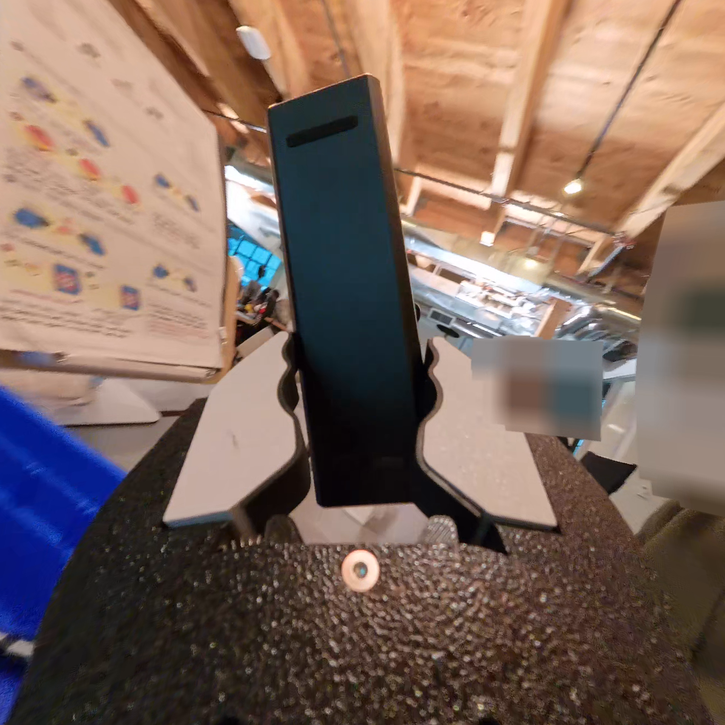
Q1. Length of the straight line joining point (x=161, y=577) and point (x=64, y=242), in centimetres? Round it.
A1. It's about 39 centimetres.

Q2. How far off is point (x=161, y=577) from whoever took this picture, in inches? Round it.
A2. I'd say 2 inches.

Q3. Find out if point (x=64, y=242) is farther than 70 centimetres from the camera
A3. nope

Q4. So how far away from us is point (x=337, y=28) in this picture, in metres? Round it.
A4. I'd estimate 2.77 metres.

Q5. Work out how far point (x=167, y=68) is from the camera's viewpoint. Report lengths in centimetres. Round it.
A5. Point (x=167, y=68) sits about 422 centimetres away.

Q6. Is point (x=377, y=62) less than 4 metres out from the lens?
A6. yep

